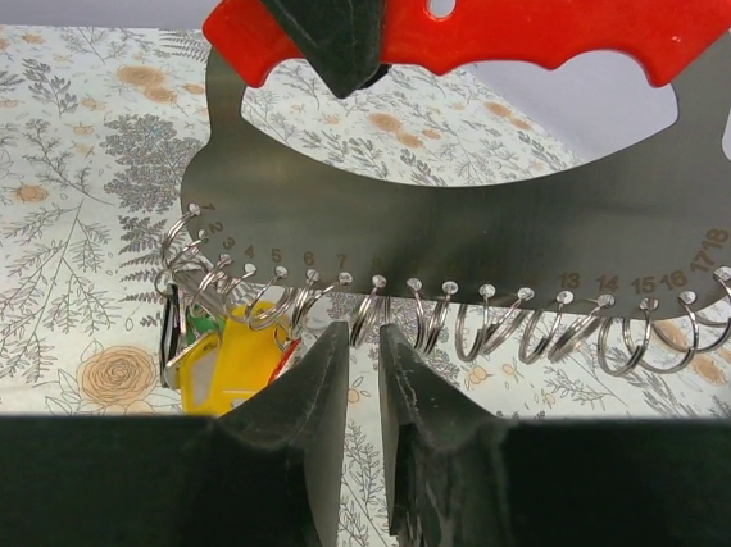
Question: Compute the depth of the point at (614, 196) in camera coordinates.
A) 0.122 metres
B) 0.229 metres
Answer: A

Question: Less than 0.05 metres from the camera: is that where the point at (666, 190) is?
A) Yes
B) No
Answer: B

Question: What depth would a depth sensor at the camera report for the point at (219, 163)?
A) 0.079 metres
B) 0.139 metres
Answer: B

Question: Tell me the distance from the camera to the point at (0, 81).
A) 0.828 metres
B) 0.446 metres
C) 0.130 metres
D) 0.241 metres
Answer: B

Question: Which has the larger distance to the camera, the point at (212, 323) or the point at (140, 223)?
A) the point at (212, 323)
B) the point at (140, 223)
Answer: B

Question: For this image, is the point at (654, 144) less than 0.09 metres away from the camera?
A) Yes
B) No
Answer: B

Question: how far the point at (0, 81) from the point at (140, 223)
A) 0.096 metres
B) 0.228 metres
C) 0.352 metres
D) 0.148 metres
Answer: B

